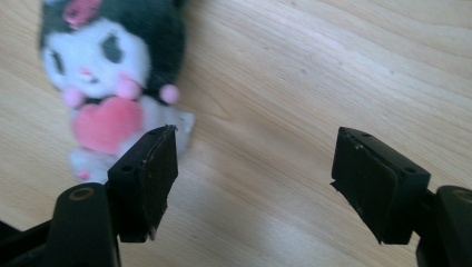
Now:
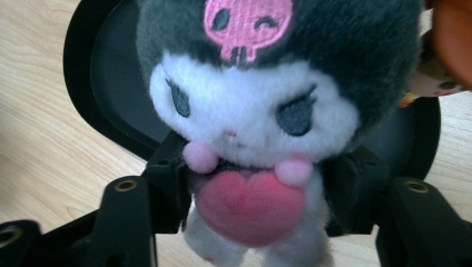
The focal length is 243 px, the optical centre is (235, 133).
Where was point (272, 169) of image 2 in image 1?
moved
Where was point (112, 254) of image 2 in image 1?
on the gripper
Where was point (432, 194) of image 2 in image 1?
on the gripper
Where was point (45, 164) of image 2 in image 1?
out of view
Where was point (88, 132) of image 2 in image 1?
out of view
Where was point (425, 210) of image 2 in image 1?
on the gripper
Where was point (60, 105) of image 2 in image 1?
out of view
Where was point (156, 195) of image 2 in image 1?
on the gripper
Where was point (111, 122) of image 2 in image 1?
out of view
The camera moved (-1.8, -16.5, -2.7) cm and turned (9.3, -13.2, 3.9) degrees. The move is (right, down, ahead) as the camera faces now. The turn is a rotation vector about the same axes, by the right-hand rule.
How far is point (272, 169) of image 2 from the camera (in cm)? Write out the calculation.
Same point in image 1: it moved, so can't triangulate
Estimated depth ≈ 7.2 cm
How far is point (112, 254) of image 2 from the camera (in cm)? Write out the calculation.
Same point in image 1: it moves with the camera, so can't triangulate
Estimated depth ≈ 4.7 cm
